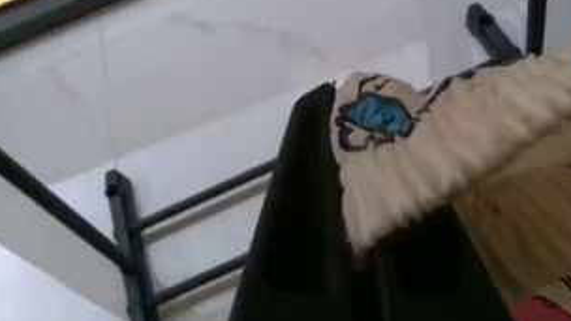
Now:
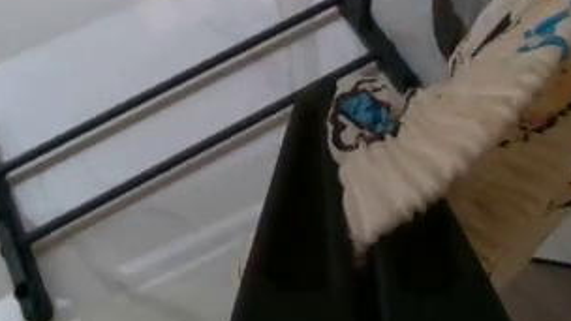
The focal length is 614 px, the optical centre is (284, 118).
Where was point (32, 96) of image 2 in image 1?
[176, 155]
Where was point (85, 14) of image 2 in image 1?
[233, 75]
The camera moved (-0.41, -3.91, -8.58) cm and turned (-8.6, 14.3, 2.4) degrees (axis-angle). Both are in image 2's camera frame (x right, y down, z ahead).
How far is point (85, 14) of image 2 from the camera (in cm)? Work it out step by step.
In image 1: (233, 75)
Lens distortion: small
With the camera's turn undone = (233, 75) rotated by (8.6, -14.3, -2.4) degrees = (65, -19)
Disparity in y = -19 - 14 = -33 px
Pixels from centre = -19 - 118 = -137 px
Depth = (focal length · move down - pixels from centre · move ahead) / disparity = (614 · (-3.91) - (-137) · (-8.58)) / (-33) = (-2400.74 - 1175.46) / (-33) = -3576.2 / (-33) = 108.4 cm
